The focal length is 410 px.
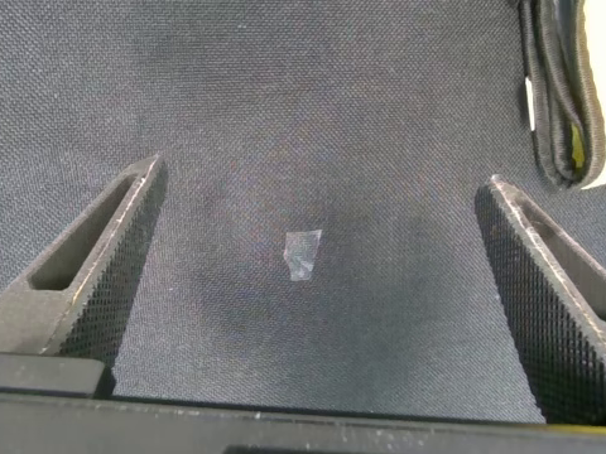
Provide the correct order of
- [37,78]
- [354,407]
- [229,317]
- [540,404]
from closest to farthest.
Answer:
[540,404]
[37,78]
[229,317]
[354,407]

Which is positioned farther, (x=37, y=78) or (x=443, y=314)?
(x=443, y=314)

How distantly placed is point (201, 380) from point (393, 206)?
0.131 meters

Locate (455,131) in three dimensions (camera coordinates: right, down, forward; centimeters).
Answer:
(7.9, -4.9, 21.6)

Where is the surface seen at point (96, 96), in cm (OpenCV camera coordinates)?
(-8.9, -5.7, 17.0)

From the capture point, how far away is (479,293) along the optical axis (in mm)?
233

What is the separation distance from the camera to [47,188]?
17.0 cm

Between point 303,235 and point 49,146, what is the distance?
4.76 inches

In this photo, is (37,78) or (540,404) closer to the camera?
(540,404)

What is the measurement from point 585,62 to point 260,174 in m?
0.171

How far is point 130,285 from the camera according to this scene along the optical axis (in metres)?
0.098

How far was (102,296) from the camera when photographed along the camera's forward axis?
0.082m

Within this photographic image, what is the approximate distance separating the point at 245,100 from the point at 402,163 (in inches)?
3.33

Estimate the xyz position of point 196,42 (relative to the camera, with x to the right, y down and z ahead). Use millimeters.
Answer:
(-47, -82, 177)

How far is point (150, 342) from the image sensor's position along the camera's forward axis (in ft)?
0.634

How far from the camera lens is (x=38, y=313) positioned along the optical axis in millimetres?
72

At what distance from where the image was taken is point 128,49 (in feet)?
0.560

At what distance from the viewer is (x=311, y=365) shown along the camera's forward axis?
0.702 ft

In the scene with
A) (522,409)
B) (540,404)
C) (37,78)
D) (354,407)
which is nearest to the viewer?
(540,404)

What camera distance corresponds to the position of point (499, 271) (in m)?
0.114

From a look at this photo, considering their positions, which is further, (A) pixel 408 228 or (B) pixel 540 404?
(A) pixel 408 228

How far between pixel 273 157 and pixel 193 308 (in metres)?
0.083

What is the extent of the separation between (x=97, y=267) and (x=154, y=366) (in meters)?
0.130
